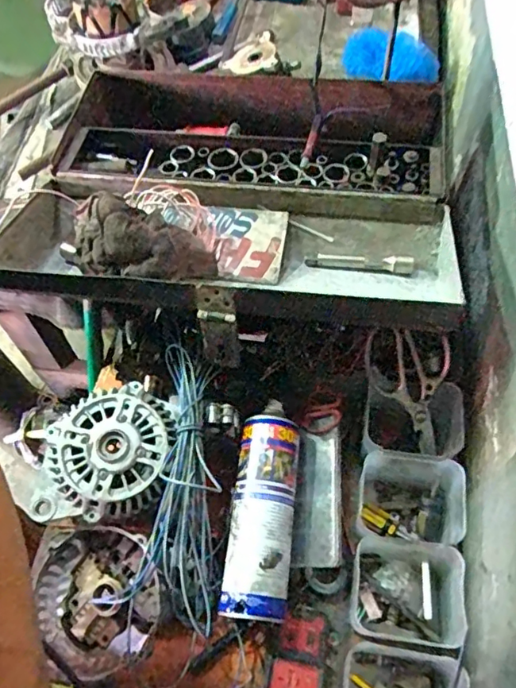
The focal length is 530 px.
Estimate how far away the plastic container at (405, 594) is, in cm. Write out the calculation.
Edge pixels: (350, 593), (464, 593)
Actual span ≈ 11.4 cm
Span in the image = 464 − 350 = 114 px
Distance = focal length × actual span ÷ span in the image = 530 × 11.4 ÷ 114 = 53.0 cm
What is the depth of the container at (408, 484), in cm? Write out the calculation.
Edge pixels: (358, 498), (466, 498)
Actual span ≈ 11.9 cm
Span in the image = 466 − 358 = 108 px
Distance = focal length × actual span ÷ span in the image = 530 × 11.9 ÷ 108 = 58.4 cm
